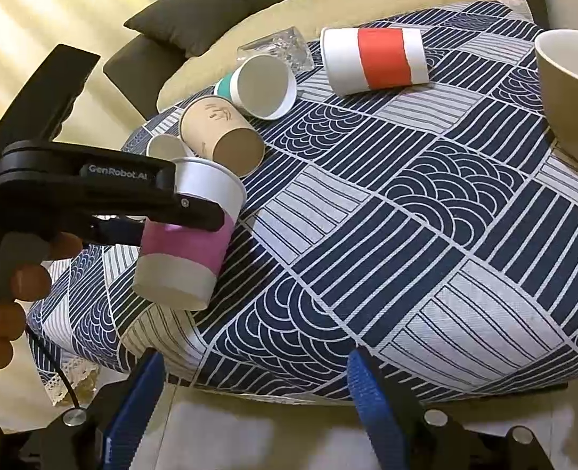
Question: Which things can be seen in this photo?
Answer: Several cups, a patterned tablecloth, dark cushion-like shapes, a black gripper and part of a hand are in view.

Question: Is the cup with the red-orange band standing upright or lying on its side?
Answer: Lying on its side

Question: Give the 3D distance separating point [476, 350] and the pink-banded cup seen at [185, 242].
Answer: 17.4 cm.

Question: Estimate depth: the pink-banded cup seen at [185, 242].
Answer: 19.3 cm.

Question: Less than 30 cm from the camera: is that where the tablecloth seen at [444, 249] is?
Answer: Yes.

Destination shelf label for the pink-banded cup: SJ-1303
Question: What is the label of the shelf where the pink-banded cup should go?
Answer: The pink-banded cup should go to the shelf labelled SJ-1303.

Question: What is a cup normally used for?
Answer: It is normally used for holding a drink.

Question: How do point [430, 421] and the red-banded cup seen at [374, 57] compare, which is closer to the camera?
Answer: Point [430, 421].

